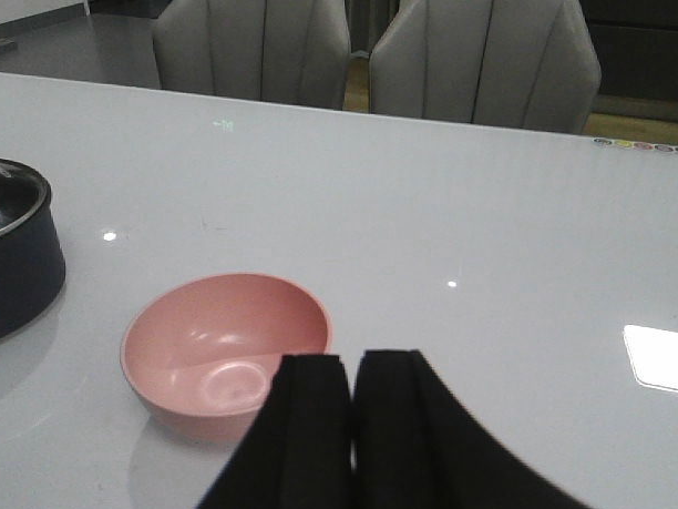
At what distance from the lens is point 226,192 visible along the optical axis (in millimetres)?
639

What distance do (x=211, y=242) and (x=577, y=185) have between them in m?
0.453

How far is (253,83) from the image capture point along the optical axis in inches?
53.47

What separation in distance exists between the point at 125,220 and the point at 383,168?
0.321 meters

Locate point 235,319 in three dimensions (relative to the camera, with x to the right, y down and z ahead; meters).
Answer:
(-0.076, 0.048, 0.401)

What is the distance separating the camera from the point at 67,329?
17.17 inches

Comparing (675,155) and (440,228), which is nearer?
(440,228)

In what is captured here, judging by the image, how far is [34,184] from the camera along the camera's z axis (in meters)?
0.466

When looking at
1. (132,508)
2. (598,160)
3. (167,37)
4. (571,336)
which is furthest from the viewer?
(167,37)

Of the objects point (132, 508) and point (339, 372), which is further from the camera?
point (132, 508)

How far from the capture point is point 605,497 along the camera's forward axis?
33.4 cm

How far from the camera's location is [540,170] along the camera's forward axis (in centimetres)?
71.7

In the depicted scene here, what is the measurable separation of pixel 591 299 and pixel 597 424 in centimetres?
14.5

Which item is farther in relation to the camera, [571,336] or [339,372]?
[571,336]

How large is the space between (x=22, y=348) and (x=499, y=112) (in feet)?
3.479

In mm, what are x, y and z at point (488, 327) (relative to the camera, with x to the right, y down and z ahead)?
(124, 61, 458)

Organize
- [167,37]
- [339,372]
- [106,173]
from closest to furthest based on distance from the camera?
[339,372] → [106,173] → [167,37]

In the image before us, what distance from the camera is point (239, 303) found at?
1.342 ft

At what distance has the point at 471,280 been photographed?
0.513m

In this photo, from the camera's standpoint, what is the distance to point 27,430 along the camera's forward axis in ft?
1.173

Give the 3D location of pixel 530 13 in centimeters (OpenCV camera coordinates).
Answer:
(39.5, -49.8, 113.0)

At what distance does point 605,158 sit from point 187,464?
66.7 centimetres

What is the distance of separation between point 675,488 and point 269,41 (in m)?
1.230
